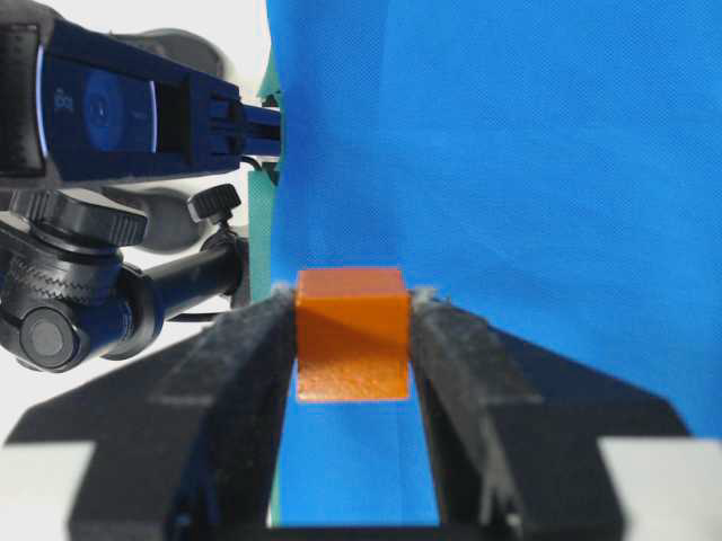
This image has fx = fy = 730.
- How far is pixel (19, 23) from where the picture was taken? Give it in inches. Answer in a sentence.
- From where the picture was taken, pixel (19, 23) is about 5.3 inches away.
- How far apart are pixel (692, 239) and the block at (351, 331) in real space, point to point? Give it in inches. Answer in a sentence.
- The direct distance between pixel (692, 239) and the block at (351, 331) works out to 9.7 inches.
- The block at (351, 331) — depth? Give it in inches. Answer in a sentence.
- The camera sees the block at (351, 331) at a depth of 6.1 inches.
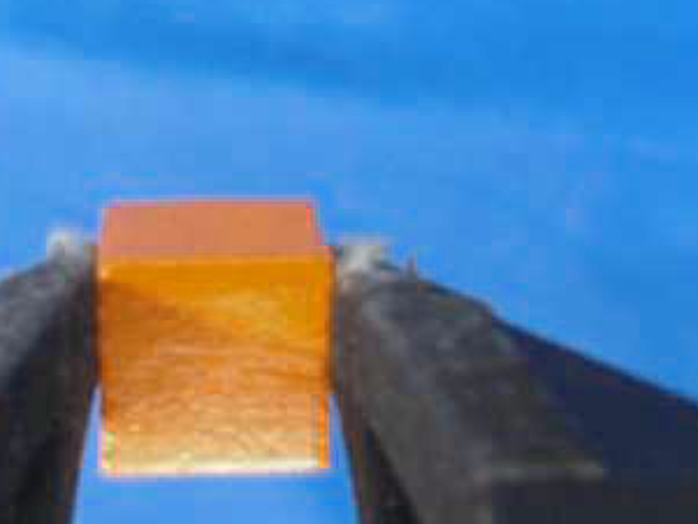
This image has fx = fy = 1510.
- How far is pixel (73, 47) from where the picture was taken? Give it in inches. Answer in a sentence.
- From where the picture was taken, pixel (73, 47) is about 13.2 inches away.
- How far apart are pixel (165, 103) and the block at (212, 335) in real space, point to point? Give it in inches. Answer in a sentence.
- The direct distance between pixel (165, 103) and the block at (212, 335) works out to 7.6 inches.
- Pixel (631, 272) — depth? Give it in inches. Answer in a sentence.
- The camera sees pixel (631, 272) at a depth of 14.4 inches.
